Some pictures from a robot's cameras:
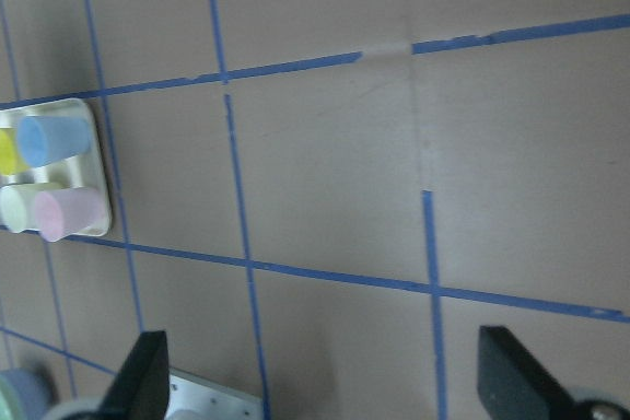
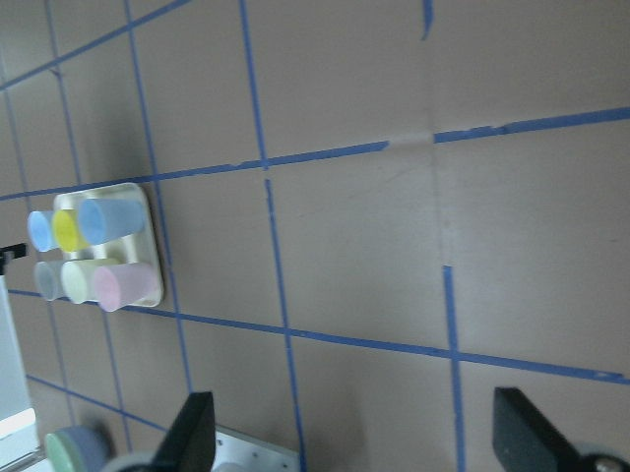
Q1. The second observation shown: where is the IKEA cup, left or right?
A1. Left.

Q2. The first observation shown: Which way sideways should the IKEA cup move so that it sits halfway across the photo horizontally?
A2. Right.

